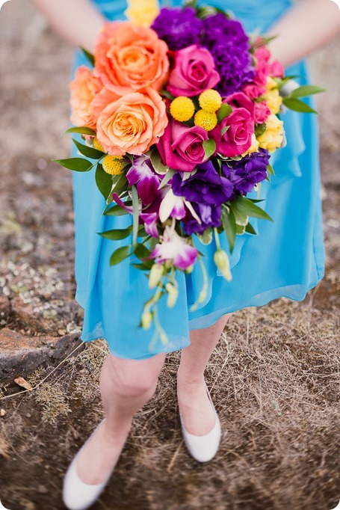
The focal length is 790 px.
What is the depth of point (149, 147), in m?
0.942
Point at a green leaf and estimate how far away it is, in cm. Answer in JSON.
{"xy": [134, 214], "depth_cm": 94.8}
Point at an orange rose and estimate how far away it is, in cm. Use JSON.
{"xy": [130, 57], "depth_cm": 92.4}
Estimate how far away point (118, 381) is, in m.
1.084
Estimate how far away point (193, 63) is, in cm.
92.9
